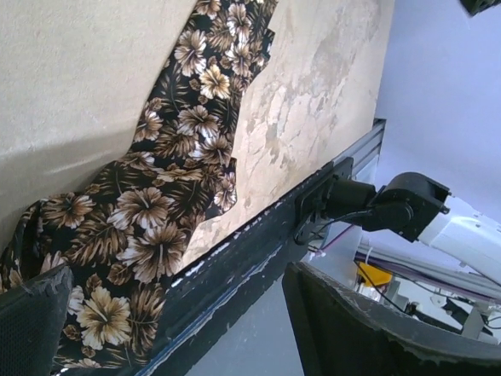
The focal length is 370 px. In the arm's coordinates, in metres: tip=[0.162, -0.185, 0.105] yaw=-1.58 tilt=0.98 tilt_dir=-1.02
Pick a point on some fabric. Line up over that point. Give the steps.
Fabric: at (114, 229)
Going straight down, the gripper lands at: (159, 258)
Gap right in the image ≈ -0.003 m
Gap up in the image ≈ 0.007 m
Image right, in the arm's axes = (cos(yaw), sin(yaw)) = (cos(-1.58), sin(-1.58)) = (-0.009, -1.000)
Image up, in the arm's axes = (-sin(yaw), cos(yaw)) = (1.000, -0.009)
Move = gap right * image right + gap up * image up = -0.003 * (-0.009, -1.000) + 0.007 * (1.000, -0.009) = (0.007, 0.003) m
New position = tip + move = (0.162, -0.185) + (0.007, 0.003) = (0.169, -0.182) m
Length of the move = sqrt(0.007^2 + 0.003^2) = 0.008 m
Already lined up (within 0.02 m)? 0.008 < 0.02, so yes
